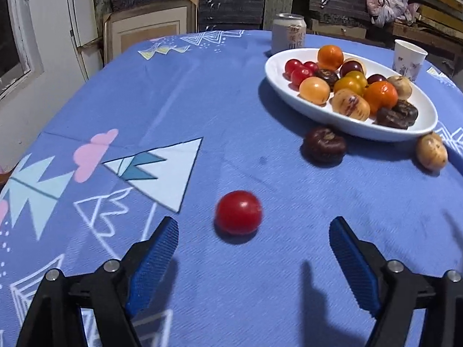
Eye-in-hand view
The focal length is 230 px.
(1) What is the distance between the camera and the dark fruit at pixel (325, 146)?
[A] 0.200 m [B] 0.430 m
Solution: A
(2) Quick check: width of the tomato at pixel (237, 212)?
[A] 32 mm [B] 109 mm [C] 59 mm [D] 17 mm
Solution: A
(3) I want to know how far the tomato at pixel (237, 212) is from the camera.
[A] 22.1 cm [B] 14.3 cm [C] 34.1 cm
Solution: B
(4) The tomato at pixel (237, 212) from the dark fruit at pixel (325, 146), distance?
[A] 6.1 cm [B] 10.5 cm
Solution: B
